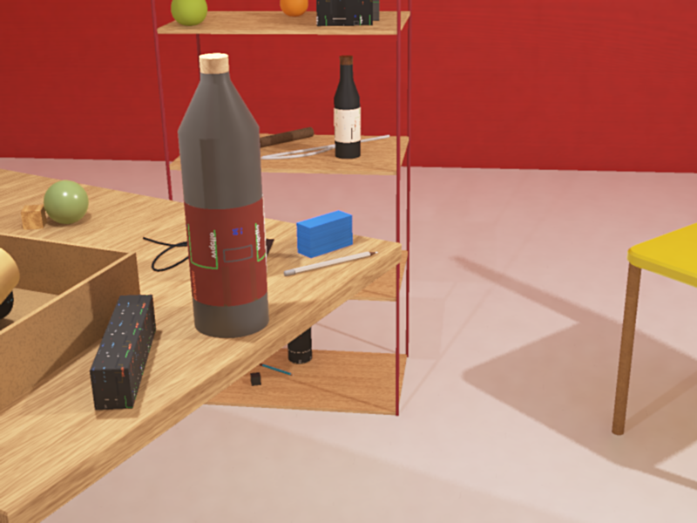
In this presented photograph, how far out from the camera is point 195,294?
1.07 m

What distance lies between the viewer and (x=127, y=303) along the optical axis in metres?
1.06

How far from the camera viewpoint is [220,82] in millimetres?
997

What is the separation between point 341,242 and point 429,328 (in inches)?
57.97

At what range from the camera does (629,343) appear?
2.13m

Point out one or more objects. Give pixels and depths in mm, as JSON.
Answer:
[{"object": "pencil", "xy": [328, 263], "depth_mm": 1266}, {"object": "bottle", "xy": [223, 207], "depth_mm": 1017}]

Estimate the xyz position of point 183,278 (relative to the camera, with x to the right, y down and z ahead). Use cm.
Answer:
(-21.7, 2.2, 124.1)

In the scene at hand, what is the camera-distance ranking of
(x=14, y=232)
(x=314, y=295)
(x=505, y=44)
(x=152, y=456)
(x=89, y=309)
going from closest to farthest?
1. (x=89, y=309)
2. (x=314, y=295)
3. (x=14, y=232)
4. (x=152, y=456)
5. (x=505, y=44)

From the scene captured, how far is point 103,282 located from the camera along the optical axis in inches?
42.17

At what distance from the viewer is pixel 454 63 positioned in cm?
411.9

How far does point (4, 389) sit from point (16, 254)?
296 millimetres

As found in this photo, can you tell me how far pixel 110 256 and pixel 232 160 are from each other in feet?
0.77

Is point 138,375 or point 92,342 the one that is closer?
point 138,375

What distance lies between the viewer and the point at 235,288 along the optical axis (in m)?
1.05

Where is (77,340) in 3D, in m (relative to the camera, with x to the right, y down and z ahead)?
(-0.298, 0.087, 1.041)

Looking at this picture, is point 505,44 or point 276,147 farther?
point 505,44

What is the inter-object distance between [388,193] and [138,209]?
99.06 inches

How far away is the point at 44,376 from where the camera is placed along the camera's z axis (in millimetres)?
995
